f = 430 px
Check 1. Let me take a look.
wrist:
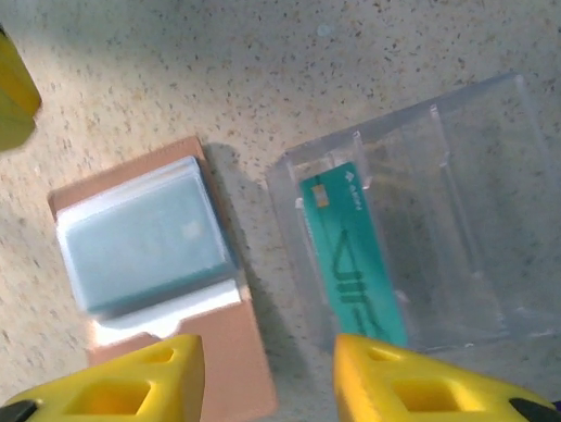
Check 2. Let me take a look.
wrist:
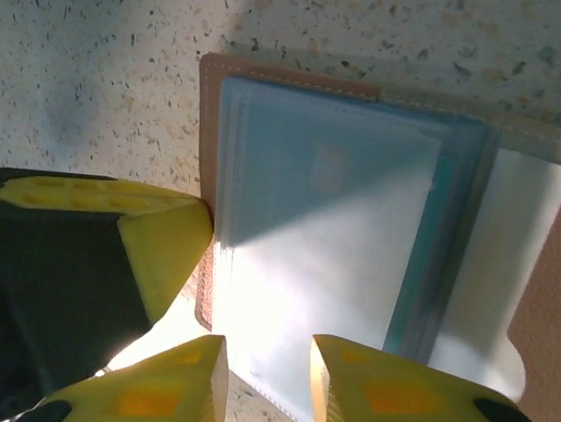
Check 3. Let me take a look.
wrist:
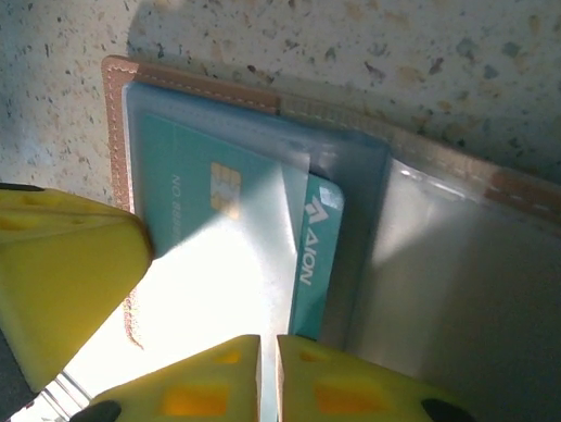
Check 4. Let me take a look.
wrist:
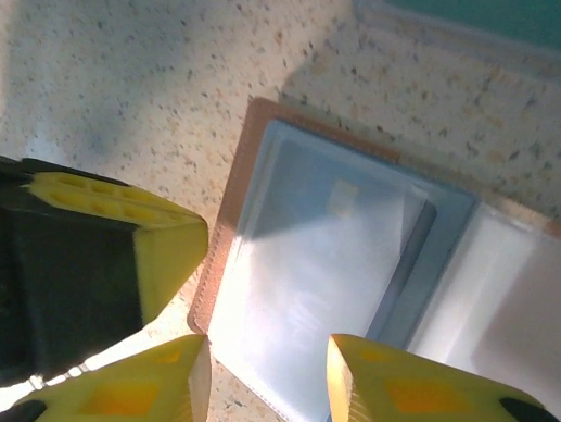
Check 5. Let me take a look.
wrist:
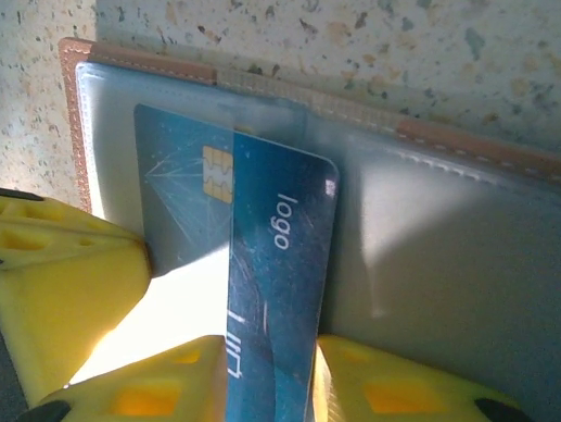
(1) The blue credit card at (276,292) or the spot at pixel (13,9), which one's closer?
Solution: The blue credit card at (276,292).
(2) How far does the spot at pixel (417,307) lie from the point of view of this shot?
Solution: Roughly 8 cm.
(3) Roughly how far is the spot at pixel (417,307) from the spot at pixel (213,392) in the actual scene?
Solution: Roughly 4 cm.
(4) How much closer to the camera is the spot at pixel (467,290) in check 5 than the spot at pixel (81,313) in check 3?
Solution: 2 cm.
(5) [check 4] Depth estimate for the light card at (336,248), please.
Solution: Roughly 13 cm.
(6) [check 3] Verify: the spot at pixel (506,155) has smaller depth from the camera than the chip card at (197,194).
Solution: Yes.
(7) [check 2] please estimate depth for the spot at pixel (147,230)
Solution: Roughly 12 cm.
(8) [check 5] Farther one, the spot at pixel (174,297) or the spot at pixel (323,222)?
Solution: The spot at pixel (174,297).
